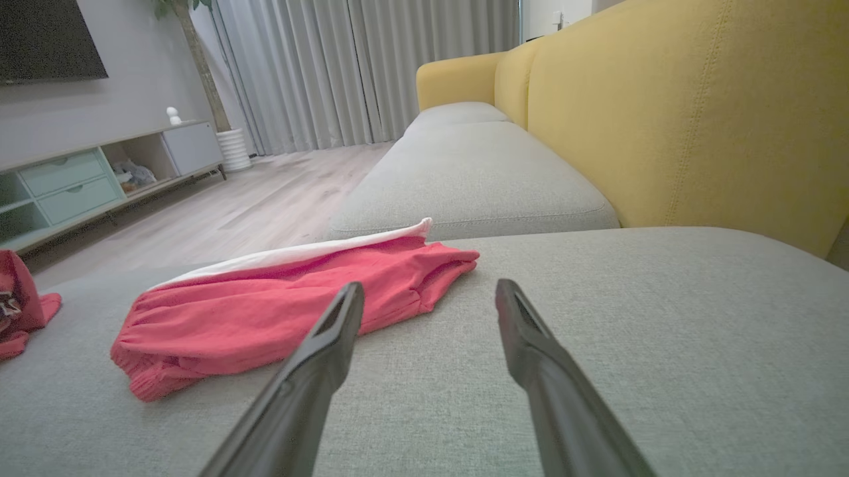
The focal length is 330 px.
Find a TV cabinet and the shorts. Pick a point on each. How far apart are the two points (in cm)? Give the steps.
TV cabinet: at (99, 173), depth ≈ 179.6 cm
Shorts: at (286, 311), depth ≈ 24.4 cm
Gap in the image plane ≈ 184.4 cm
Depth gap = 179.6 − 24.4 = 155.2 cm
Total distance = √(gap in the image plane² + depth gap²) = √(184.4² + 155.2²) = 241.0 cm
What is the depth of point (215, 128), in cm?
302.2
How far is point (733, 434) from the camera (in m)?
0.169
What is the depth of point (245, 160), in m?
3.087
